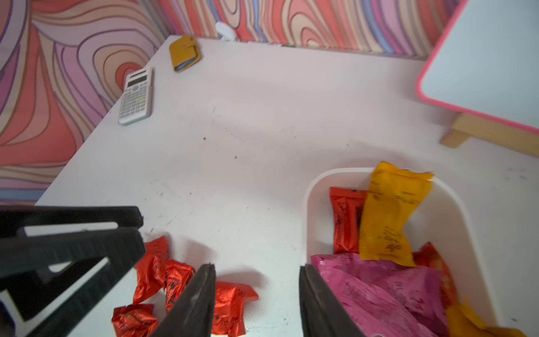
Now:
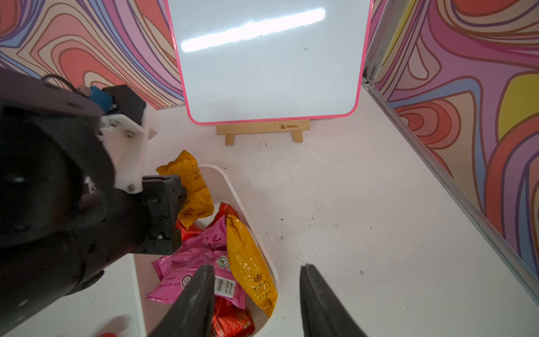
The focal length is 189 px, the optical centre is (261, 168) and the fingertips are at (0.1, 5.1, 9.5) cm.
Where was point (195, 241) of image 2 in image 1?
[379, 277]
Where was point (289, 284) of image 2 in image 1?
out of view
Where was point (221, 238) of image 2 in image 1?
[424, 301]
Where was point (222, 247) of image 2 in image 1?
[425, 315]
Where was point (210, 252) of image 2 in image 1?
[409, 316]
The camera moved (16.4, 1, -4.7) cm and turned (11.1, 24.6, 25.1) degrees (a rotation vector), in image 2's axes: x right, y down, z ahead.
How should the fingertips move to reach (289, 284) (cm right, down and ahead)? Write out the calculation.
Same point in image 1: out of view, so can't triangulate
Depth by eye ≈ 28.6 cm
Right of the camera ≈ 4.3 cm
Down from the camera ≈ 16.5 cm
Offset = (right, down, depth) - fingertips = (4.3, 16.5, 28.6) - (0.1, 5.1, 9.5) = (4.2, 11.4, 19.1) cm
Would closing now pinch that exact spot? no
